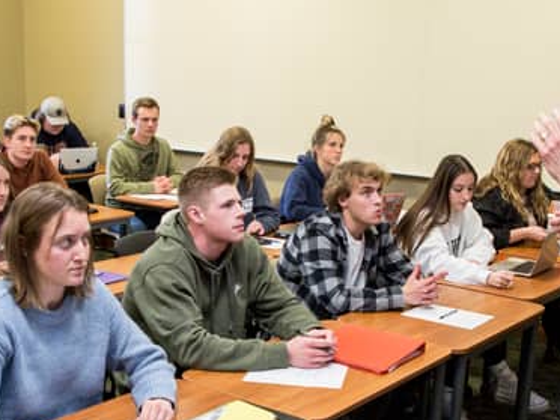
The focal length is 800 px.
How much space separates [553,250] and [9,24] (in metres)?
5.58

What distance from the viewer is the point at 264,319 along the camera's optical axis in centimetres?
257

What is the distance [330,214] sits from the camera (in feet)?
9.79

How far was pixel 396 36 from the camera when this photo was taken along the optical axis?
5.15 meters

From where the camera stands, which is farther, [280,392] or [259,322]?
[259,322]

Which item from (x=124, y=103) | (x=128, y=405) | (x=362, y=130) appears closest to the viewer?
(x=128, y=405)

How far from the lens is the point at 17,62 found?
740cm

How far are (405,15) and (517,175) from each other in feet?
4.76

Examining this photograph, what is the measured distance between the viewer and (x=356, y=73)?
17.6 ft

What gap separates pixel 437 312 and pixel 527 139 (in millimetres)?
2083

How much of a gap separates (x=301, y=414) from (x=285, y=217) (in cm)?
307

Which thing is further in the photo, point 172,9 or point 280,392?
point 172,9

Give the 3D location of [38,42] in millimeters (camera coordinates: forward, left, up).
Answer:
(7322, 2203, 1522)

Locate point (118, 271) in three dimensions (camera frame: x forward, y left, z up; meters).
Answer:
(3.36, 0.68, -0.26)

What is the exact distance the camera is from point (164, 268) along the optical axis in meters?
2.26

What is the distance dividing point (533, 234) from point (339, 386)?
2401 millimetres

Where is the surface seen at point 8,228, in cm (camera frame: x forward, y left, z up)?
(184, 62, -4)

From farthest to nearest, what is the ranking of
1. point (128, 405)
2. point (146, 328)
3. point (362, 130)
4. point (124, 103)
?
point (124, 103), point (362, 130), point (146, 328), point (128, 405)

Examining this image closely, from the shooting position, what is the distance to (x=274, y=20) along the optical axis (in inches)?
225

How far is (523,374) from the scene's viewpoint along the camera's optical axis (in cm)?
309

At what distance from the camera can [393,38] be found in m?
5.17

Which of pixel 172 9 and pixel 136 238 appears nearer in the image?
pixel 136 238

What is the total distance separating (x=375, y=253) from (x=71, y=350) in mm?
1485
